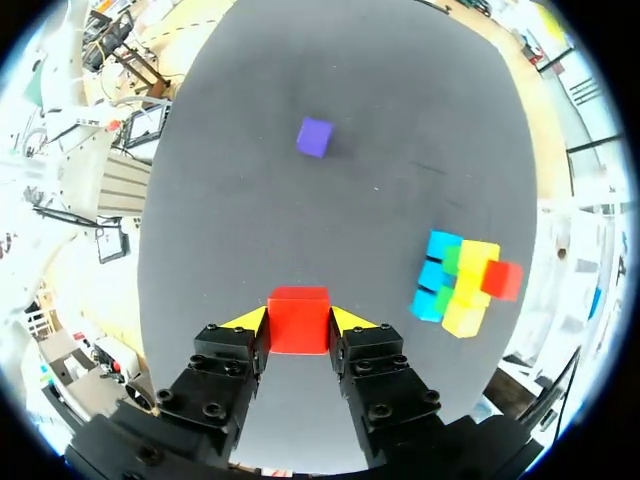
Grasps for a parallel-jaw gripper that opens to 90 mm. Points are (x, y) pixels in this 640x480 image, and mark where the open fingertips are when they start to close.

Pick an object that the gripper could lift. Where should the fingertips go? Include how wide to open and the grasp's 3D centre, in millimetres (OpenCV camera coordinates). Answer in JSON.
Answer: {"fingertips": [[292, 135], [337, 148]], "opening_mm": 51, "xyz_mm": [9, -98, 214]}

